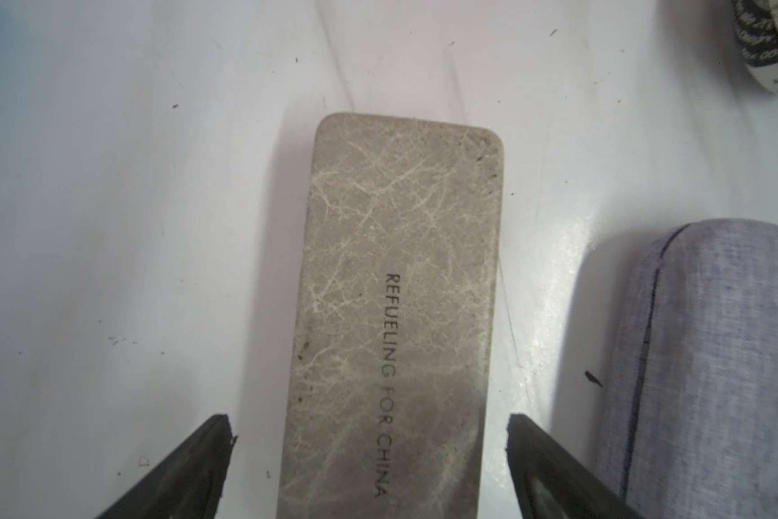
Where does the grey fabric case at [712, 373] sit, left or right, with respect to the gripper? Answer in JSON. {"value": "right"}
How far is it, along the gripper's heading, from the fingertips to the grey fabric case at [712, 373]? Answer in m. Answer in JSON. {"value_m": 0.011}
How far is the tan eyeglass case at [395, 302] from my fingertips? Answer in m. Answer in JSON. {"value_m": 0.039}
